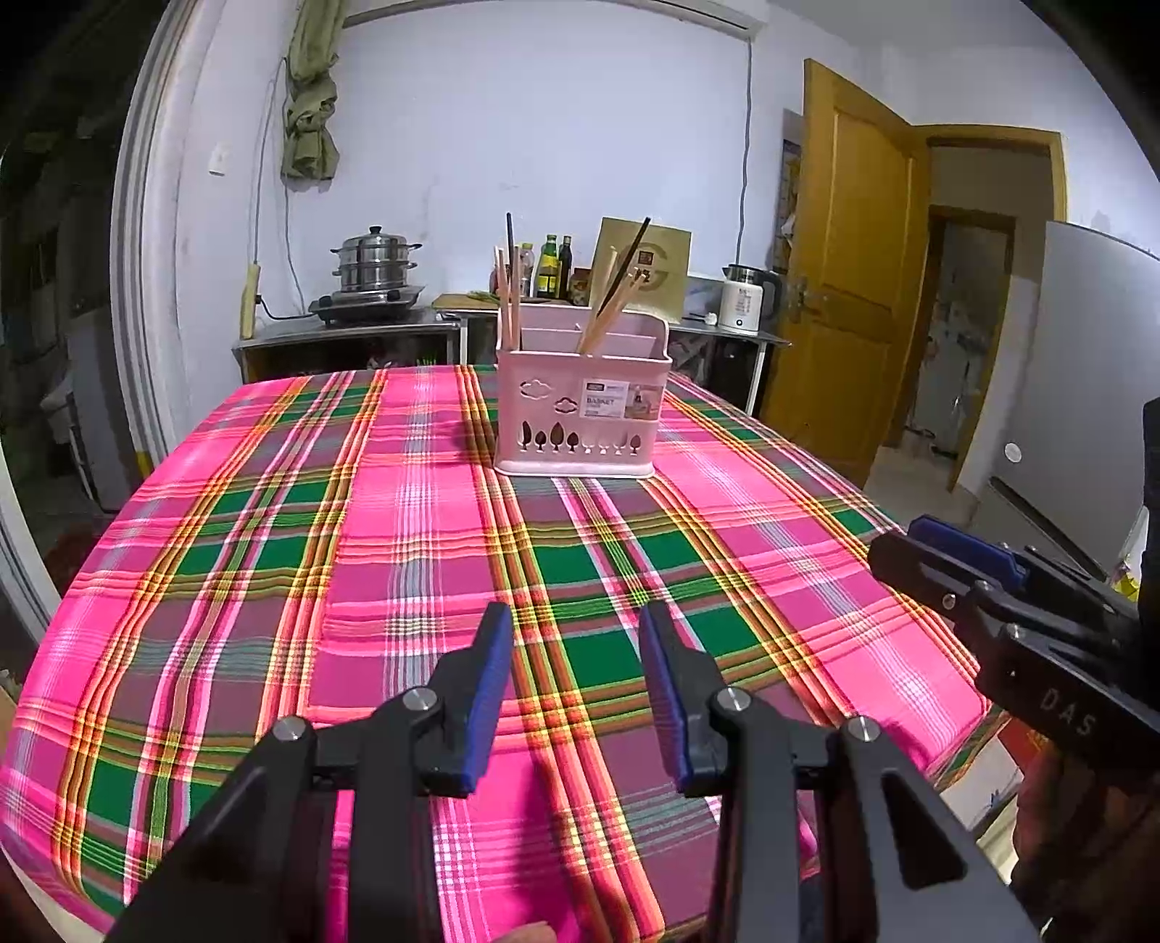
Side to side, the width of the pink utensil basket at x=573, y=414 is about 13.6 centimeters.
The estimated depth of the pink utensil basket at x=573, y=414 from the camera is 36.7 centimeters.
